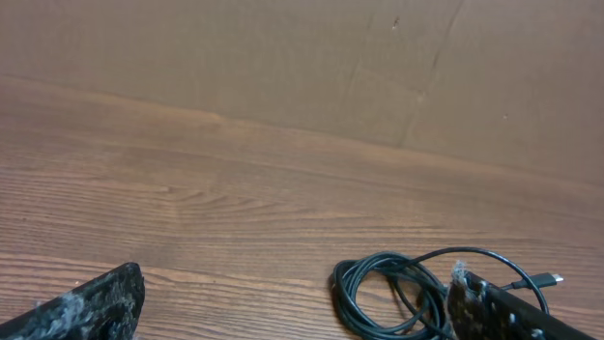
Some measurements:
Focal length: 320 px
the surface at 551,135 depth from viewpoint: 68.5 cm
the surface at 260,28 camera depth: 52.1 cm
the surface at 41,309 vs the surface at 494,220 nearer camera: the surface at 41,309
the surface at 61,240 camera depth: 28.1 cm
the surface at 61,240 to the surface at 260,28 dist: 41.2 cm
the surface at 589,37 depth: 57.7 cm
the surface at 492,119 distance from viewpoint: 65.1 cm
